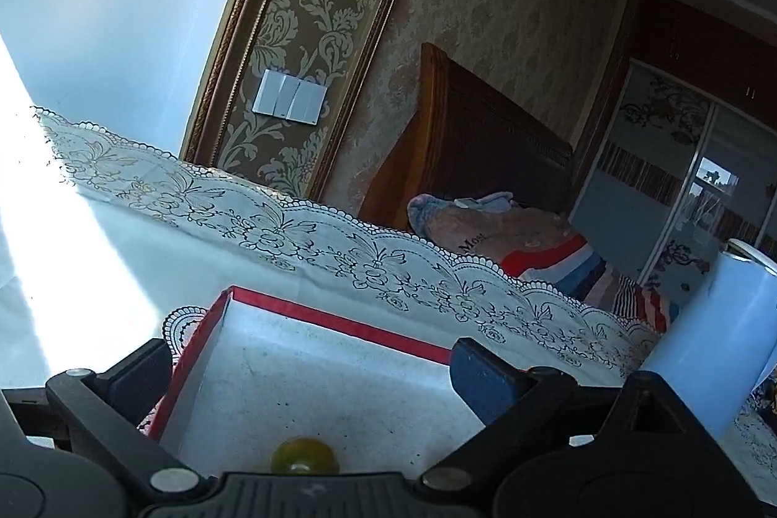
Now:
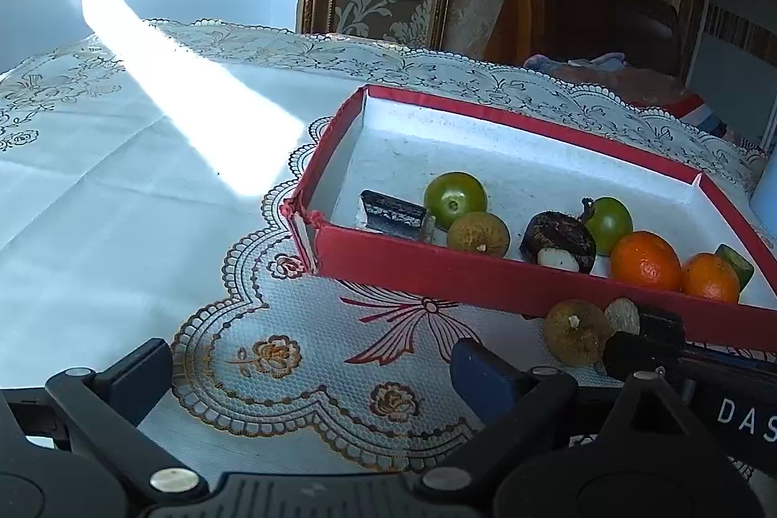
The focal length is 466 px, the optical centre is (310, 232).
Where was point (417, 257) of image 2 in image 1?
out of view
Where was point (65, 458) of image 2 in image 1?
on the gripper
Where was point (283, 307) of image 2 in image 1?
out of view
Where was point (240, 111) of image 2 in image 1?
[94, 284]
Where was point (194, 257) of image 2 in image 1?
hidden
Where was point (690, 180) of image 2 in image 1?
hidden
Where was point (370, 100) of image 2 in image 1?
[234, 303]
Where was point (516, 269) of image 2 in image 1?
out of view
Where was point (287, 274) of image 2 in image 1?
out of view
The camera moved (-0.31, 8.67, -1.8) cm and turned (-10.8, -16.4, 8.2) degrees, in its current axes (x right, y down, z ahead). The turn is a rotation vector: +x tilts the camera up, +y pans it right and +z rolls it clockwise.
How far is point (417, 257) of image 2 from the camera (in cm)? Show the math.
In image 1: out of view, so can't triangulate
Estimated depth ≈ 17.9 cm
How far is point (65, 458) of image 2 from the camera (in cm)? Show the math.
In image 1: it moves with the camera, so can't triangulate
Estimated depth ≈ 5.9 cm
